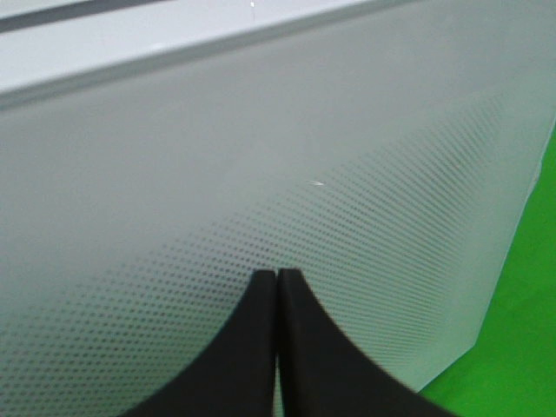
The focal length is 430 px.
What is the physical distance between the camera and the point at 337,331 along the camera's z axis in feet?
0.279

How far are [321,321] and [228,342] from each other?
20 millimetres

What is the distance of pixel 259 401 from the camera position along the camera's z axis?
0.061 metres

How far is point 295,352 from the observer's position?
0.256ft

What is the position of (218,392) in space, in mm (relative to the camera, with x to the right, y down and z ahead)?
(-9, 30, 64)

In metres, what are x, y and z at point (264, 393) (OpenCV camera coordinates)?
(-0.002, 0.031, 0.065)

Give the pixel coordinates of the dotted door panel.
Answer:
(365,174)

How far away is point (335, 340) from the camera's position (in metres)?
0.081

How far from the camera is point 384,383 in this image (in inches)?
2.65

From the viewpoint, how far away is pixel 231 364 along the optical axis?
0.073 m

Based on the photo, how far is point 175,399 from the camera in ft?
0.205

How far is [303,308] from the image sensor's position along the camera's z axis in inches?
3.69

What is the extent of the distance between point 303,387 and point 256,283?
0.042m
